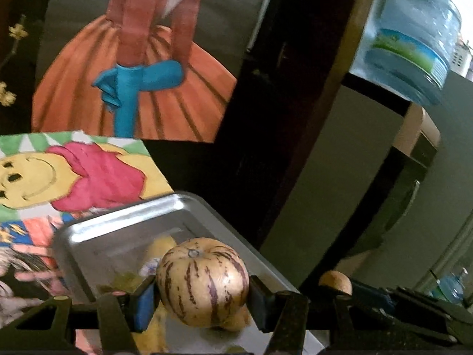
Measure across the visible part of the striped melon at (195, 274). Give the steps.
Actual span: about 4.4 cm
Endpoints: (173, 247), (231, 316)
Apparent span = sqrt((231 - 173)^2 + (316 - 247)^2) = 90 px
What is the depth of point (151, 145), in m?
0.81
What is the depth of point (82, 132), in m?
0.46
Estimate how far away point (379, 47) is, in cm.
49.8
